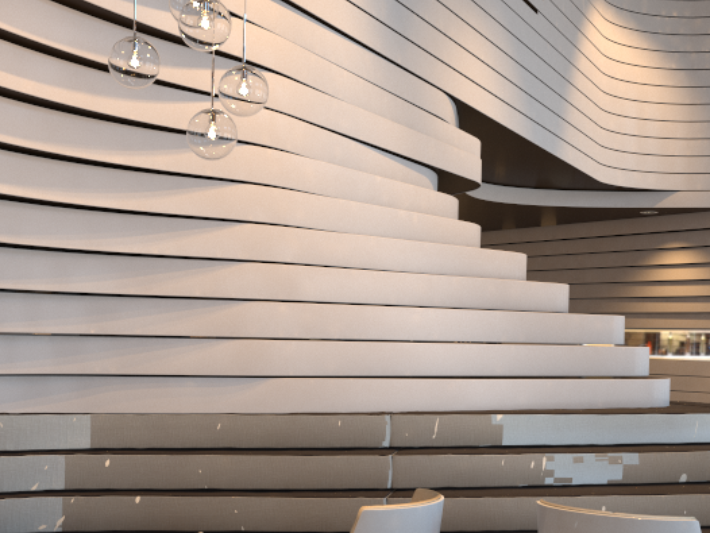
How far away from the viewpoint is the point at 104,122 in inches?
196

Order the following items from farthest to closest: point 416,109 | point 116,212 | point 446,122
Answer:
point 446,122, point 416,109, point 116,212

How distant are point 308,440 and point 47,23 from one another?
225cm

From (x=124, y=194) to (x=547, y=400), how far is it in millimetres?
2565

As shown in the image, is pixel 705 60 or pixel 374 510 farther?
pixel 705 60

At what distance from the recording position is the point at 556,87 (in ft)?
34.5

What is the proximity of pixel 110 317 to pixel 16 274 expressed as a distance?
522mm

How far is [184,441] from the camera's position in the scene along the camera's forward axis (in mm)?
5430

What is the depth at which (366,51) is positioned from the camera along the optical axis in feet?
22.1

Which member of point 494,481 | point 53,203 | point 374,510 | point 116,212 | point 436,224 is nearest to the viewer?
point 374,510

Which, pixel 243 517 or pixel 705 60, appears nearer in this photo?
pixel 243 517

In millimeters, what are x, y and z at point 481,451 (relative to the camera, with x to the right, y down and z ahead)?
(615, 902, 5773)

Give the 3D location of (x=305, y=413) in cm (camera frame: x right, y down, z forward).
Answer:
(-23, 70, 564)

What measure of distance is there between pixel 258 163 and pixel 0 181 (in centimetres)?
136

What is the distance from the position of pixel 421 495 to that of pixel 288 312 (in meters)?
1.79

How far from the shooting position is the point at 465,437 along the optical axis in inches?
231

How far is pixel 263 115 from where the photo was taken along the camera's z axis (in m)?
5.63

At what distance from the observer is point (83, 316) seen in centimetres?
521

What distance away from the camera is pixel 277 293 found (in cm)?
563

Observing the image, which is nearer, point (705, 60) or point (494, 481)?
point (494, 481)

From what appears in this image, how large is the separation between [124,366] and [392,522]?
6.87 feet

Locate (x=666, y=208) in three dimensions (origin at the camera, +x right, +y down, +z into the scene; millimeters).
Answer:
(3294, -601, 12877)

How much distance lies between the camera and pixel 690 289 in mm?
13541
